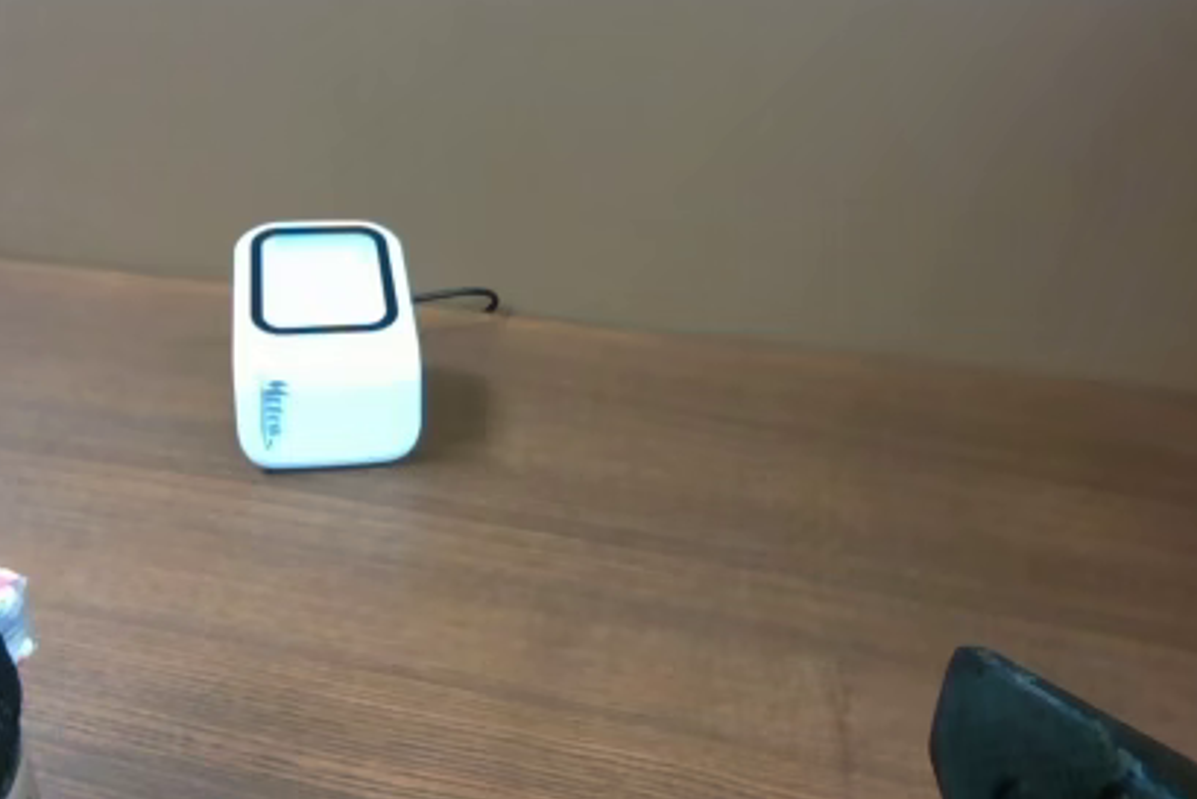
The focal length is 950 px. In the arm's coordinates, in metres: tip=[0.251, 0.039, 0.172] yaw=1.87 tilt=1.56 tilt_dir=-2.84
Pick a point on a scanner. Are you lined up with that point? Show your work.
Scanner: at (329, 343)
Going straight down, the gripper lands: below the image
Error right in the image ~ -0.066 m
Error up in the image ~ 0.338 m
Image right, in the arm's axes = (cos(yaw), sin(yaw)) = (cos(1.87), sin(1.87)) = (-0.295, 0.956)
Image up, in the arm's axes = (-sin(yaw), cos(yaw)) = (-0.956, -0.295)
Move = error right * image right + error up * image up = -0.066 * (-0.295, 0.956) + 0.338 * (-0.956, -0.295) = (-0.304, -0.163) m
Goal = tip + move = (0.251, 0.039) + (-0.304, -0.163) = (-0.053, -0.124) m
Length of the move = sqrt((-0.304)**2 + (-0.163)**2) = 0.345 m
Lined up (within 0.02 m)? 0.345 >= 0.02, so no
